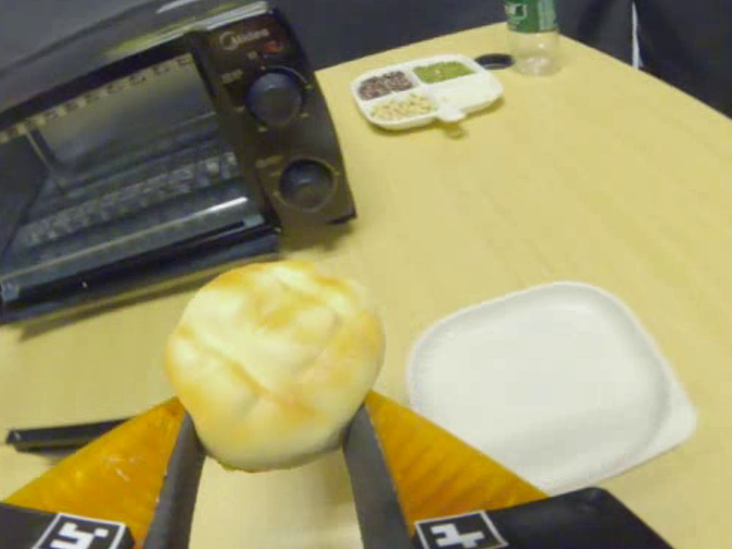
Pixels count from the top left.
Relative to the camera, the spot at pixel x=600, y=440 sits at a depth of 9 inches.
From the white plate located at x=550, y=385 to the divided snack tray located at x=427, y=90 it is 15 inches.
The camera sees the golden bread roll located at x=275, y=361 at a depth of 5 inches.
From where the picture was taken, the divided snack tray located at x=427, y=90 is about 20 inches away.
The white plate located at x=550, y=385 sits 10 inches from the camera.
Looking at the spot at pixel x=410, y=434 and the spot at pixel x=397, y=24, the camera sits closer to the spot at pixel x=410, y=434.
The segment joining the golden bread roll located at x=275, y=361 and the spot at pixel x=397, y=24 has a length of 33 inches.
